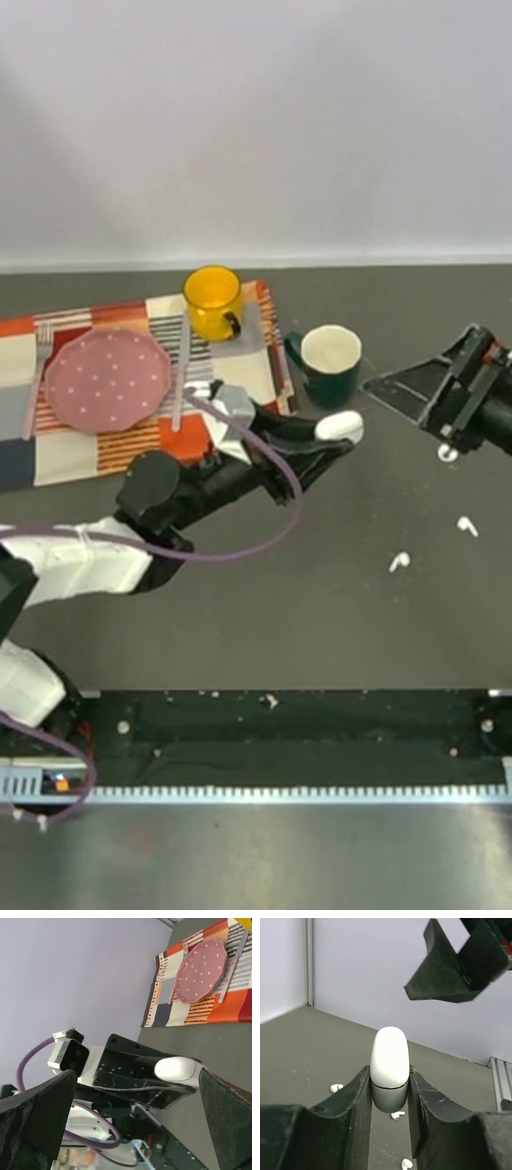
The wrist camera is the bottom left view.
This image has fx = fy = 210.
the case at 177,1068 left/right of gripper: right
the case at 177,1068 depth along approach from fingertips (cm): 2.8
